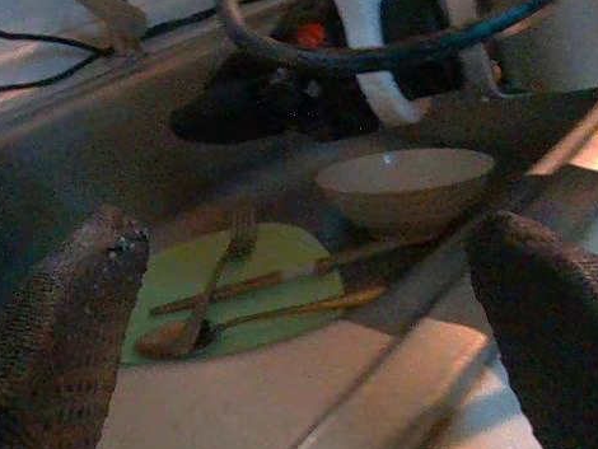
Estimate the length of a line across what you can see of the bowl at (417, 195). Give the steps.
Physical size ~ 12.6 cm
Endpoints: (336, 204), (484, 188)
Size in pixels = sqrt((484 - 336)**2 + (204 - 188)**2) = 149 px
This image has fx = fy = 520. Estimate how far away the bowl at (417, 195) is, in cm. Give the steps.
Depth = focal length * physical size / size in pixels = 520 * 12.6 / 149 = 44.0 cm
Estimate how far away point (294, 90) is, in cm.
21.8
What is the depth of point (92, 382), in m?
0.075
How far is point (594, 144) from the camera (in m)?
0.217
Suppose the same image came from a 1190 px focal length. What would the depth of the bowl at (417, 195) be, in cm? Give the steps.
Depth = focal length * physical size / size in pixels = 1190 * 12.6 / 149 = 100.6 cm
